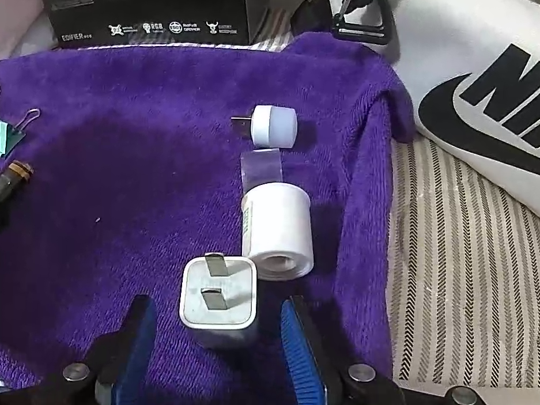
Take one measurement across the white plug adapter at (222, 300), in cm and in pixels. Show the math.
True span: about 2.6 cm
Endpoints: (180, 300), (256, 301)
Span in pixels = sqrt((256 - 180)^2 + (301 - 300)^2) = 76 px
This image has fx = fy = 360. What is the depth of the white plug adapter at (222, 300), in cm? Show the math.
Depth = focal length * true span / span in pixels = 360 * 2.6 / 76 = 12.3 cm
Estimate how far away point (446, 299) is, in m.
0.136
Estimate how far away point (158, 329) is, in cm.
14.2
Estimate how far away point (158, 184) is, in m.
0.189
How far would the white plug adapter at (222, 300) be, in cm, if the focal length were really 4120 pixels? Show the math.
Depth = focal length * true span / span in pixels = 4120 * 2.6 / 76 = 140.9 cm
